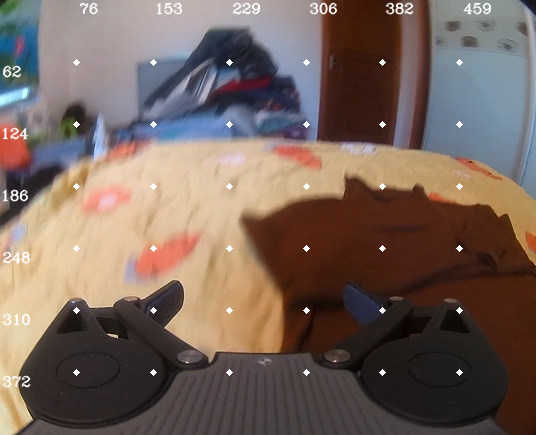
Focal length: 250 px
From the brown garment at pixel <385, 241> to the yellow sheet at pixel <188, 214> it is 248 mm.
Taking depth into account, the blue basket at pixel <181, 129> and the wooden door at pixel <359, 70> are 2063 mm apart.
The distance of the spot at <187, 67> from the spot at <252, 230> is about 1893 mm.
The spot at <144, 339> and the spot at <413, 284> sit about 229 mm from each other.
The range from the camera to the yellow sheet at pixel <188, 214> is 316 mm.
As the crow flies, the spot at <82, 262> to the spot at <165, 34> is 2422 mm.
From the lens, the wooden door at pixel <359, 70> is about 1998 mm away.
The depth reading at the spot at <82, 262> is 230 mm.
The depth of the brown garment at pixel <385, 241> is 269 mm.
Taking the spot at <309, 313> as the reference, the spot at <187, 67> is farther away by 1422 mm.
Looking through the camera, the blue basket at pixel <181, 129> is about 807 mm away.
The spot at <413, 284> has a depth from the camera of 204 mm.
